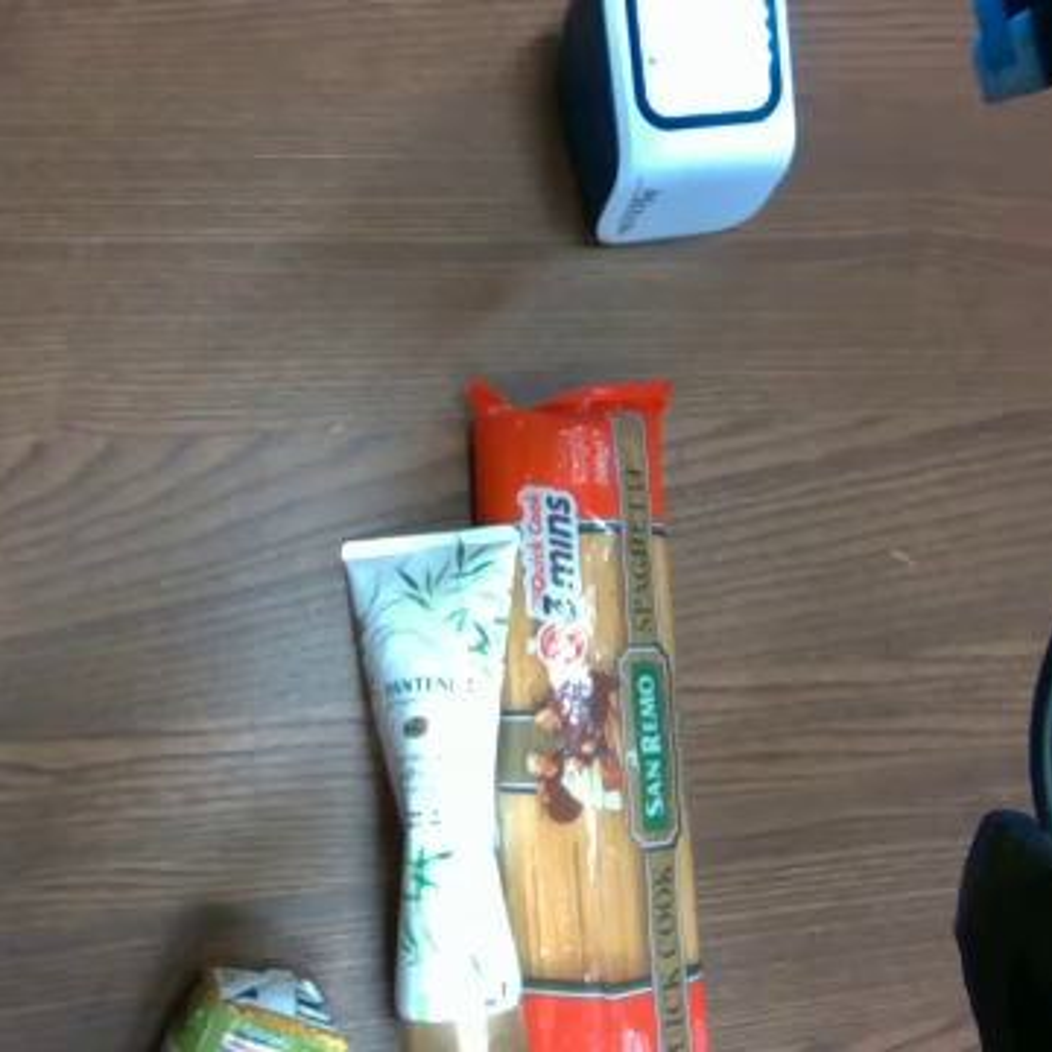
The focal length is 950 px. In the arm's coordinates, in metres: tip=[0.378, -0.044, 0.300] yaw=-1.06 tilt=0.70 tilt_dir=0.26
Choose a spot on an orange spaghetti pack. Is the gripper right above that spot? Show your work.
Orange spaghetti pack: pixel (568, 454)
Where the gripper would land: (280, 770)
Offset right in the image ≈ 0.111 m
Offset up in the image ≈ 0.130 m
Image right, in the arm's axes = (cos(yaw), sin(yaw)) = (cos(-1.06), sin(-1.06)) = (0.489, -0.872)
Image up, in the arm's axes = (-sin(yaw), cos(yaw)) = (0.872, 0.489)
Move = offset right * image right + offset up * image up = 0.111 * (0.489, -0.872) + 0.130 * (0.872, 0.489) = (0.168, -0.033) m
New position = tip + move = (0.378, -0.044) + (0.168, -0.033) = (0.546, -0.077) m
Distance to move = sqrt(0.168^2 + (-0.033)^2) = 0.171 m
Lined up (within 0.02 m)? 0.171 >= 0.02, so no
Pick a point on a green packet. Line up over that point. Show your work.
Green packet: pixel (255, 1009)
Where the gripper would land: (280, 770)
Offset right in the image ≈ -0.007 m
Offset up in the image ≈ -0.082 m
Image right, in the arm's axes = (cos(yaw), sin(yaw)) = (cos(-1.06), sin(-1.06)) = (0.489, -0.872)
Image up, in the arm's axes = (-sin(yaw), cos(yaw)) = (0.872, 0.489)
Move = offset right * image right + offset up * image up = -0.007 * (0.489, -0.872) + (-0.082) * (0.872, 0.489) = (-0.075, -0.034) m
New position = tip + move = (0.378, -0.044) + (-0.075, -0.034) = (0.303, -0.078) m
Distance to move = sqrt((-0.075)^2 + (-0.034)^2) = 0.082 m
Lined up to begin with (within 0.02 m)? 0.082 >= 0.02, so no
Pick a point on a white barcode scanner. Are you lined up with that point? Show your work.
White barcode scanner: pixel (670, 62)
Where the gripper would land: (280, 770)
Offset right in the image ≈ 0.149 m
Offset up in the image ≈ 0.301 m
Image right, in the arm's axes = (cos(yaw), sin(yaw)) = (cos(-1.06), sin(-1.06)) = (0.489, -0.872)
Image up, in the arm's axes = (-sin(yaw), cos(yaw)) = (0.872, 0.489)
Move = offset right * image right + offset up * image up = 0.149 * (0.489, -0.872) + 0.301 * (0.872, 0.489) = (0.335, 0.017) m
New position = tip + move = (0.378, -0.044) + (0.335, 0.017) = (0.713, -0.027) m
Distance to move = sqrt(0.335^2 + 0.017^2) = 0.335 m
Lined up (within 0.02 m)? 0.335 >= 0.02, so no
